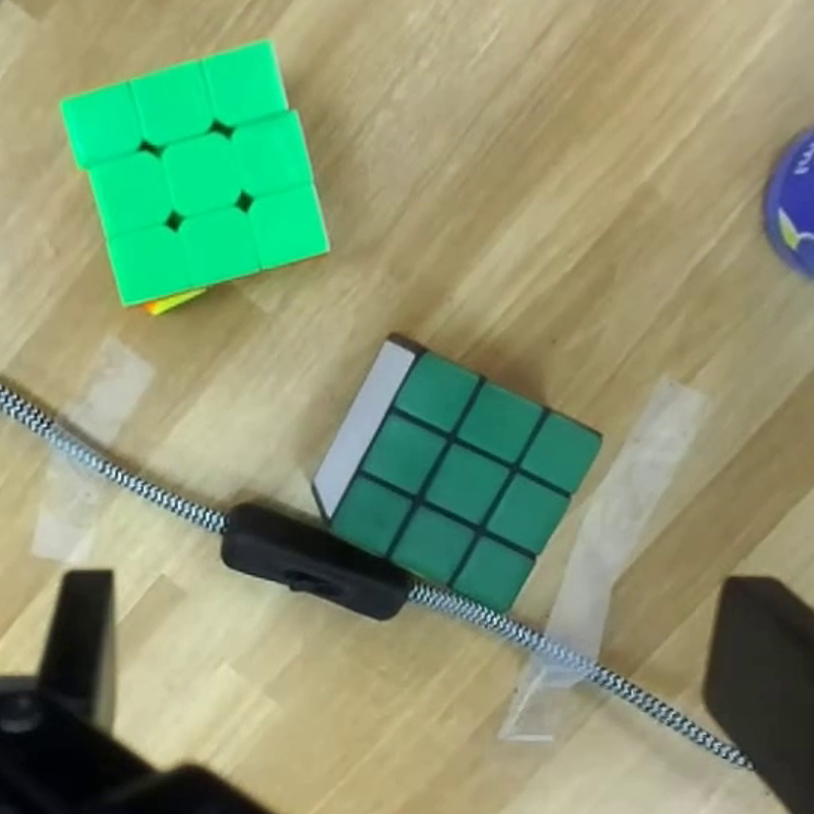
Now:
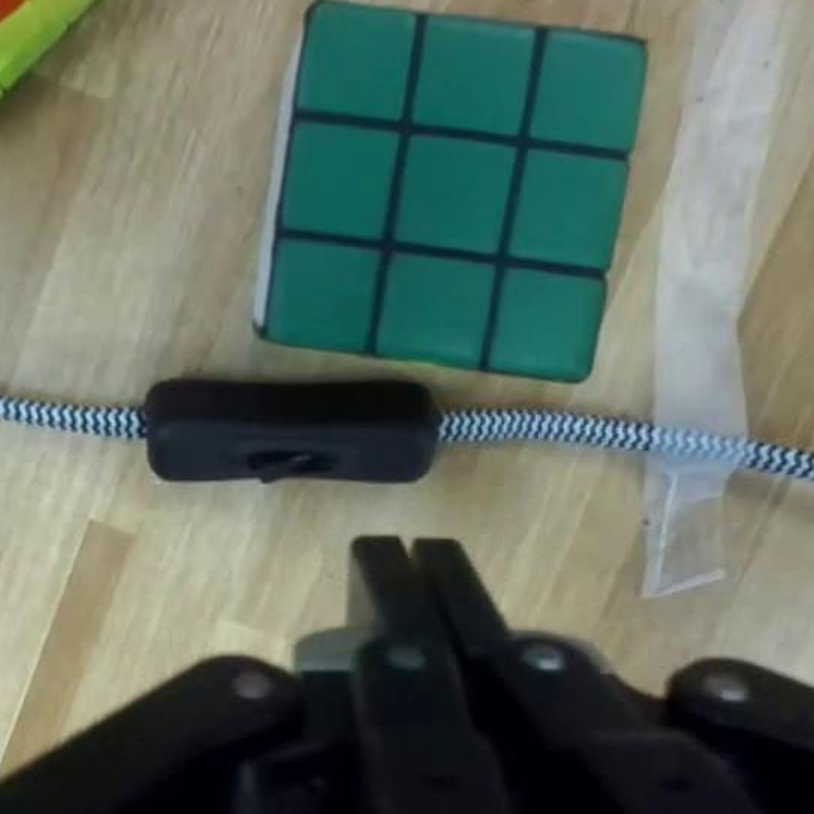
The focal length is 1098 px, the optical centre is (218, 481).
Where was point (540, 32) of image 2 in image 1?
[545, 411]
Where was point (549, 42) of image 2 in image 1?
[548, 419]
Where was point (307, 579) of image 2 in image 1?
[288, 656]
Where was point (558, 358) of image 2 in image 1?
[494, 594]
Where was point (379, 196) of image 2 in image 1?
[423, 471]
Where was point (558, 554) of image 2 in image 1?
[454, 692]
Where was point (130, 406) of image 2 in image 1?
[218, 510]
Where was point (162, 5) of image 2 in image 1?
[324, 268]
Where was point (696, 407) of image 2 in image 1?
[572, 628]
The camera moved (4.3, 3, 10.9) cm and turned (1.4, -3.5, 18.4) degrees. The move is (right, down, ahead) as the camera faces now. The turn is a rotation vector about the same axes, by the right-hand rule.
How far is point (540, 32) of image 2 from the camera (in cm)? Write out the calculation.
Same point in image 1: (545, 411)
Lens distortion: small
Corrected for the turn = (545, 411) rotated by (-1.4, 3.5, -18.4) degrees = (582, 324)
Shift in y = 324 - 32 = 292 px
Pixels from centre = 324 - 481 = -157 px
Depth = (focal length * move down - pixels from centre * move ahead) / shift = (1098 * 3 - (-157) * 10.9) / 292 = (3294 - (-1711.3)) / 292 = 5005.3 / 292 = 17.1 cm
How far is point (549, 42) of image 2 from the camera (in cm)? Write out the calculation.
Same point in image 1: (548, 419)
Lens distortion: small
Corrected for the turn = (548, 419) rotated by (-1.4, 3.5, -18.4) degrees = (587, 331)
Shift in y = 331 - 42 = 289 px
Pixels from centre = 331 - 481 = -150 px
Depth = (focal length * move down - pixels from centre * move ahead) / shift = (1098 * 3 - (-150) * 10.9) / 289 = (3294 - (-1635)) / 289 = 4929 / 289 = 17.1 cm
